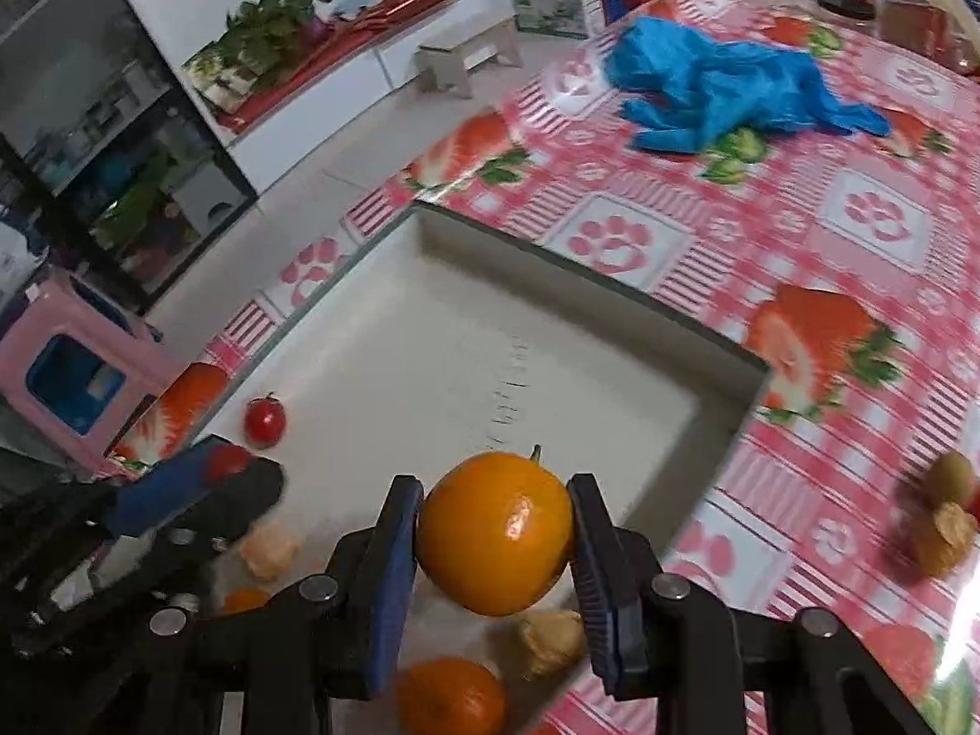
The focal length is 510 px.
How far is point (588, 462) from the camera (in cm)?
20.9
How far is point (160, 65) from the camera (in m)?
0.938
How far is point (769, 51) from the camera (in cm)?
29.1
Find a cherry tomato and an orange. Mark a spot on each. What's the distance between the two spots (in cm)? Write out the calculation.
Cherry tomato: pixel (265, 419), depth ≈ 24.2 cm
Orange: pixel (496, 520), depth ≈ 9.7 cm
Difference across the image ≈ 11.6 cm
Depth difference = 24.2 − 9.7 = 14.5 cm
Distance = √(difference across the image² + depth difference²) = √(11.6² + 14.5²) = 18.6 cm
